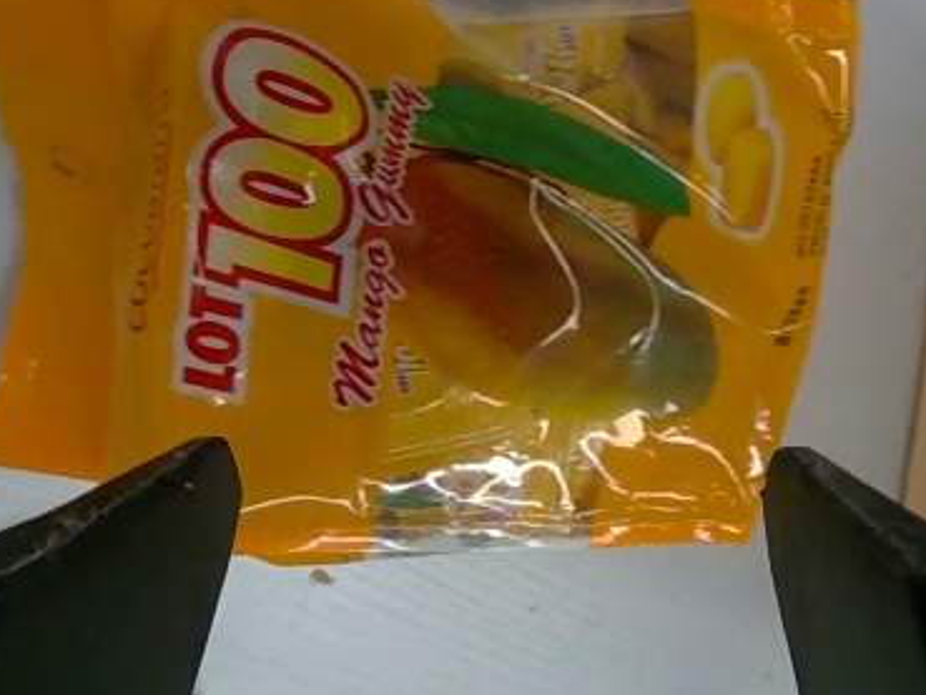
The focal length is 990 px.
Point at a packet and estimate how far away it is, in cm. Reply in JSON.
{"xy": [430, 181], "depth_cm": 17.7}
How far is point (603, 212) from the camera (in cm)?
18.7
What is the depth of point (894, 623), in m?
0.10
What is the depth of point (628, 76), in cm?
18.0
